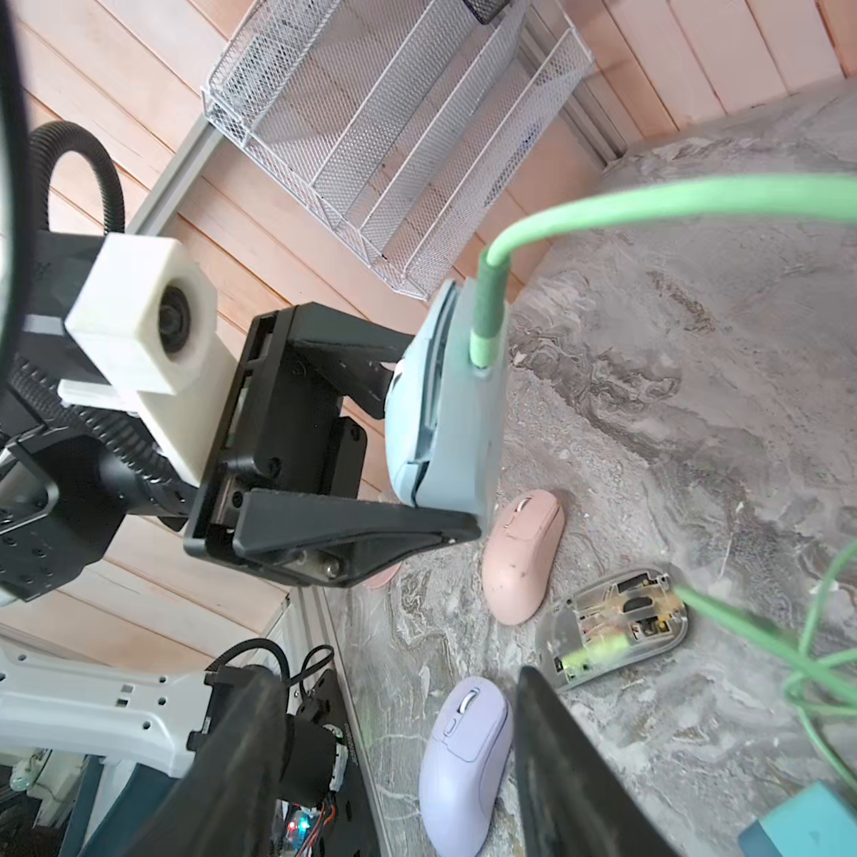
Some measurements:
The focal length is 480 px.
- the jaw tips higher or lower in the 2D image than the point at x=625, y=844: higher
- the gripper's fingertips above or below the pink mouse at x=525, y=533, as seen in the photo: below
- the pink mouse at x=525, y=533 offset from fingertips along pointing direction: 10 in
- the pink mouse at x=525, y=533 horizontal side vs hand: right
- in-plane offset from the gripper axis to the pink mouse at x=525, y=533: 4 in to the right, 7 in down
